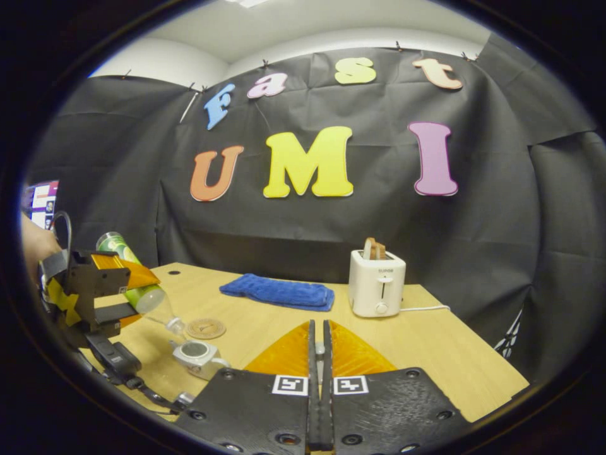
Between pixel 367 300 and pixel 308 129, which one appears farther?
pixel 308 129

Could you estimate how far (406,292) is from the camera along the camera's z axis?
58.7 centimetres

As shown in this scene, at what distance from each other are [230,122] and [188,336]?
1092mm

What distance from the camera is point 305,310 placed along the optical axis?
515 mm

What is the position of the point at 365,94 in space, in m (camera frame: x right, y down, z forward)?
(0.250, -0.650, 0.659)

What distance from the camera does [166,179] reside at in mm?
1005

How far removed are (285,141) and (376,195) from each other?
1.481ft

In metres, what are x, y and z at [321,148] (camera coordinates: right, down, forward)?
(0.066, -0.343, 0.718)

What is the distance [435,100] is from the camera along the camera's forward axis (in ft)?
1.70

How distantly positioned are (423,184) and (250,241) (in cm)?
68.2

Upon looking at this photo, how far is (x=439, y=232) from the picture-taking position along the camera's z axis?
55.5cm

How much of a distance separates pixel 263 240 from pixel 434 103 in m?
0.94

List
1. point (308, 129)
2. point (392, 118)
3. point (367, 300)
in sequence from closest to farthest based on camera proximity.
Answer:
point (367, 300) → point (392, 118) → point (308, 129)

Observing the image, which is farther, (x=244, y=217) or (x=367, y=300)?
(x=244, y=217)

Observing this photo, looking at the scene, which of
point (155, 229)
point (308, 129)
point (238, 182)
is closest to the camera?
point (308, 129)

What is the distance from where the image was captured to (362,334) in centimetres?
37.1

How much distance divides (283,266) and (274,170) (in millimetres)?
433

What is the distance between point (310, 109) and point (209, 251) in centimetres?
87.0

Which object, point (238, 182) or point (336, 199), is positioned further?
point (238, 182)

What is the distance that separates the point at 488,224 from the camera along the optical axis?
46.0 cm

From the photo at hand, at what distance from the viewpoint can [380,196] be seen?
0.63 m

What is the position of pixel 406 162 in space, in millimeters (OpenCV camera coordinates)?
(338, -251, 580)

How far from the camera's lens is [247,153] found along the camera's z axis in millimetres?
849
